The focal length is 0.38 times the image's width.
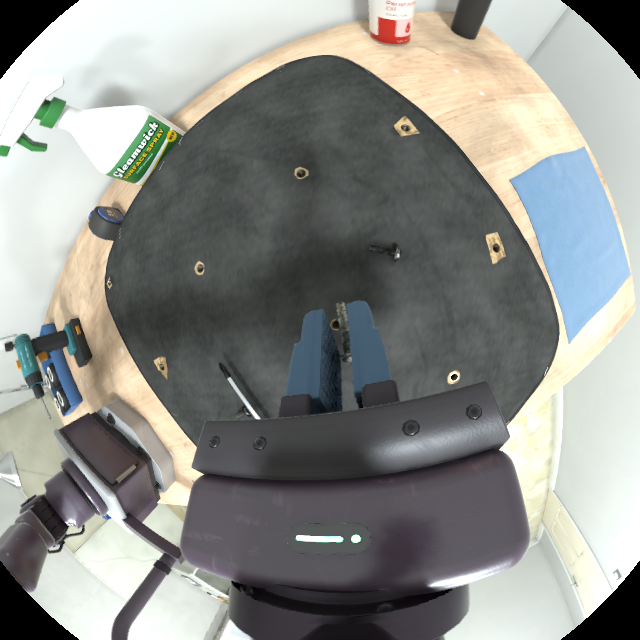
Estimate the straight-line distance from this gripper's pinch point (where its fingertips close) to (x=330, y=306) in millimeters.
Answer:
79

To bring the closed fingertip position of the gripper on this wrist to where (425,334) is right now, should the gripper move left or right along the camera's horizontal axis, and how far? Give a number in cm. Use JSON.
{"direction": "right", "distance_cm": 7.9}

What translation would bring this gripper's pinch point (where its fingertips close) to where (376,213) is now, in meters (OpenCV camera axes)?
(0.035, -0.097, 0.056)

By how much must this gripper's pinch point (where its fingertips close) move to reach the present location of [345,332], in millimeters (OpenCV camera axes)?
(2, 0, 8)

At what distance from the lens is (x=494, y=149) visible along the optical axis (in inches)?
7.77

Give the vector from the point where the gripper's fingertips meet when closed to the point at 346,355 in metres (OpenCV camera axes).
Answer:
(0.002, 0.012, 0.001)

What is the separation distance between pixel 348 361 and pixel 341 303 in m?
0.035

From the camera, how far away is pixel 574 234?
19.1 cm

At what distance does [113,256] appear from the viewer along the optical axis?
9.55 inches

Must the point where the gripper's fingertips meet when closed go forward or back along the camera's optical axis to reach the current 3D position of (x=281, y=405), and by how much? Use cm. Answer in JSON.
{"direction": "back", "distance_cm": 5.1}

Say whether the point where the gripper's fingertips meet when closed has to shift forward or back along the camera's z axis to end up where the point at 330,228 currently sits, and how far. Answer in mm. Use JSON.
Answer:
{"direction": "forward", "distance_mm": 64}

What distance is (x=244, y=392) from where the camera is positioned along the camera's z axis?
238 millimetres

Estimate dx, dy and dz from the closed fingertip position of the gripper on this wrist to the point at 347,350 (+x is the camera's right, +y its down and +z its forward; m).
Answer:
(0.003, 0.010, 0.004)

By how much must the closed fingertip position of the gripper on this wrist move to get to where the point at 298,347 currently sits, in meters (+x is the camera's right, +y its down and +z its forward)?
(-0.022, 0.005, -0.028)

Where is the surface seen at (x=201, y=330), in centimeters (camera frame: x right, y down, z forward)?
(-12.5, 1.1, 23.3)

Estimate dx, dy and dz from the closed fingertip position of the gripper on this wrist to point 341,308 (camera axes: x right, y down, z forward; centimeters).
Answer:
(0.0, -1.4, 1.2)

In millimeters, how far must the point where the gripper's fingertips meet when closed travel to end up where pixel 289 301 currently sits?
94

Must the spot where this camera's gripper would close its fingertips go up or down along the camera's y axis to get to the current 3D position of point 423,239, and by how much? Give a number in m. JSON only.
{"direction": "up", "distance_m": 0.075}
